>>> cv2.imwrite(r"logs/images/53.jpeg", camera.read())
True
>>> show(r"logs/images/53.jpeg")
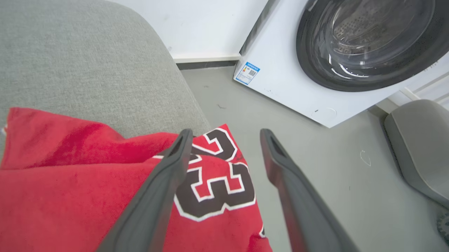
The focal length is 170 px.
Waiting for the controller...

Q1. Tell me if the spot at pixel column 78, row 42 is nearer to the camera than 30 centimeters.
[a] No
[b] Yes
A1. [b]

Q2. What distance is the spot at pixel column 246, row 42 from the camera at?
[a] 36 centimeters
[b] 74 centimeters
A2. [b]

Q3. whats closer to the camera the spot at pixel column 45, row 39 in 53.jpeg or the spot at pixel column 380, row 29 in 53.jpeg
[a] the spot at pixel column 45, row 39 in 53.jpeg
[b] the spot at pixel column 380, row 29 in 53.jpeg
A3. [a]

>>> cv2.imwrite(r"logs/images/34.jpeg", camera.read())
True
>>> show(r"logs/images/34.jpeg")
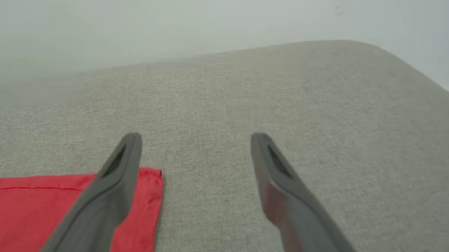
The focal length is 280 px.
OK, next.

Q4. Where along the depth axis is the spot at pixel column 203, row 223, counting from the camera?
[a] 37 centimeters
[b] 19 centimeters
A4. [b]

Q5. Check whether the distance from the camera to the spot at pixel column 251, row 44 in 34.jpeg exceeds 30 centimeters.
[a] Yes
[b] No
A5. [a]

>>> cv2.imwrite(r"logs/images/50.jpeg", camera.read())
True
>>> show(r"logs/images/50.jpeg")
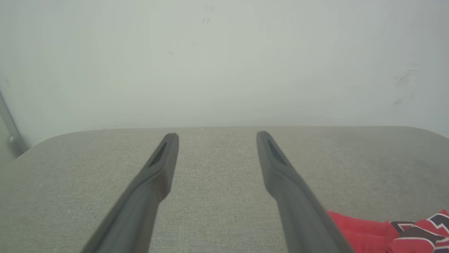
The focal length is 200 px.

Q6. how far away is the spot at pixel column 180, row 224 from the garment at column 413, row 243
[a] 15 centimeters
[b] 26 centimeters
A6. [b]

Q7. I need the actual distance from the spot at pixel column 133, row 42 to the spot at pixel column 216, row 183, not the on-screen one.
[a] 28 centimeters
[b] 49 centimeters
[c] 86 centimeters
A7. [b]

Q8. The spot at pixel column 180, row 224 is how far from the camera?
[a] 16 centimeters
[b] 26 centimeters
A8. [b]

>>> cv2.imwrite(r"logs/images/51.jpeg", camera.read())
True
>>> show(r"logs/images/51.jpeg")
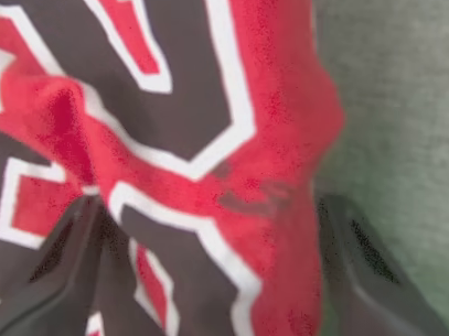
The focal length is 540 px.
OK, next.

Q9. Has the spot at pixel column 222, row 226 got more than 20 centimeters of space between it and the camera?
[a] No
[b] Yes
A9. [a]

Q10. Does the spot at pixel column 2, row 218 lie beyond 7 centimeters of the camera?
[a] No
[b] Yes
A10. [b]

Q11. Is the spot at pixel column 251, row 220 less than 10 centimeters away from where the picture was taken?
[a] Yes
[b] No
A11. [a]

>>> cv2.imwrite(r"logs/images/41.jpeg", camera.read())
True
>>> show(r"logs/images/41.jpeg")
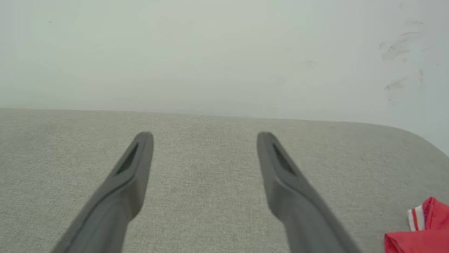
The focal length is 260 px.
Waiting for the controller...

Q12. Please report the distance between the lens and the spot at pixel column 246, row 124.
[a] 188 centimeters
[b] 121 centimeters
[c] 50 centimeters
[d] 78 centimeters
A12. [c]

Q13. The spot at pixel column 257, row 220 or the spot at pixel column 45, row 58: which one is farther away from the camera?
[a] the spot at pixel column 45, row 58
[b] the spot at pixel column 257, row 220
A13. [a]

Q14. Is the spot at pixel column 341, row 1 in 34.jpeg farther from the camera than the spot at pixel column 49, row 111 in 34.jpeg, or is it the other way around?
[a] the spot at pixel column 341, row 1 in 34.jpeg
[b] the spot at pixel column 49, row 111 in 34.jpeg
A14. [a]

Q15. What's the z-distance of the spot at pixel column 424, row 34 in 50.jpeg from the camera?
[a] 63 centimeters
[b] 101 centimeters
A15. [a]

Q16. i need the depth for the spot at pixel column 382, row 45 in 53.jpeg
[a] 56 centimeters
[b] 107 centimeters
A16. [a]

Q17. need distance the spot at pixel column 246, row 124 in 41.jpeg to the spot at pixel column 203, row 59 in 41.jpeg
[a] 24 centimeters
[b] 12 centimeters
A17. [a]

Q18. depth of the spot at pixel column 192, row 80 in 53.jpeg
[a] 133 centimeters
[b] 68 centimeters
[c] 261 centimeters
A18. [b]

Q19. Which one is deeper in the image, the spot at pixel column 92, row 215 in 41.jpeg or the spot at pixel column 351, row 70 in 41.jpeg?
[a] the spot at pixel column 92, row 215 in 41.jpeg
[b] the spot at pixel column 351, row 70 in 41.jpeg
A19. [b]

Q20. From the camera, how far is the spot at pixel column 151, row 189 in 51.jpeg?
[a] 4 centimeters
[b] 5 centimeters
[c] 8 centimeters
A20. [c]

